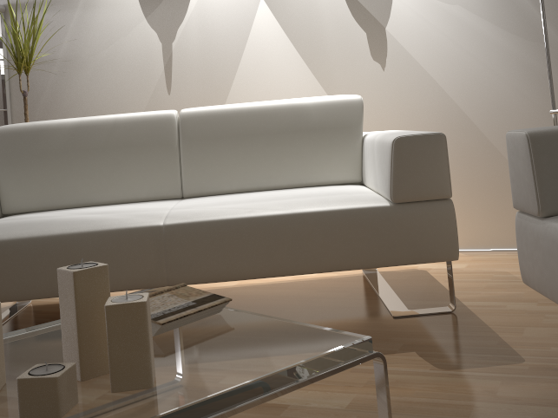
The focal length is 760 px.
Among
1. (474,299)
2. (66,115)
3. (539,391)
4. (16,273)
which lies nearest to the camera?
(539,391)

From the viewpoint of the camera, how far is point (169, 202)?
9.07ft

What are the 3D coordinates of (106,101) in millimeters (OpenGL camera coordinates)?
(-961, 597, -4181)

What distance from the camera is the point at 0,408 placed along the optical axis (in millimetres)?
1229

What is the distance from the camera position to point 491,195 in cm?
342

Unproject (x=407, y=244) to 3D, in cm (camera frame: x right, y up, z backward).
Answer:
(39, -10, -234)

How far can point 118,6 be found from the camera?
407 cm

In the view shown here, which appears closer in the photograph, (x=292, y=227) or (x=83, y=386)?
(x=83, y=386)

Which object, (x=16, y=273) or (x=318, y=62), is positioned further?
(x=318, y=62)

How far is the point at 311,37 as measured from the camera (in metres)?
3.65

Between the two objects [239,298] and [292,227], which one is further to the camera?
[239,298]

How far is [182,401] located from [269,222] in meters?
1.16

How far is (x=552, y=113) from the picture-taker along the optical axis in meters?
2.75

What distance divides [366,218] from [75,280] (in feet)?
3.91

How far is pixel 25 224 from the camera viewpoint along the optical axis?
247 cm

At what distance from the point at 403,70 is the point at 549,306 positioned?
1404 mm

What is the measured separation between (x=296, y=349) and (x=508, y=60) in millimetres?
2316

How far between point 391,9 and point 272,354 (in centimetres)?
246

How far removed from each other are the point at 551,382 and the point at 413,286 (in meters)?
1.09

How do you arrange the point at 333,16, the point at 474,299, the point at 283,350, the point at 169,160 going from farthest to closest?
the point at 333,16 → the point at 169,160 → the point at 474,299 → the point at 283,350

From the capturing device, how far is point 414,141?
2.30 metres

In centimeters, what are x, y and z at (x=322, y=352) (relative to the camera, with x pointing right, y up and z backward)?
(7, -24, -137)

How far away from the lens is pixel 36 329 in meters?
1.71
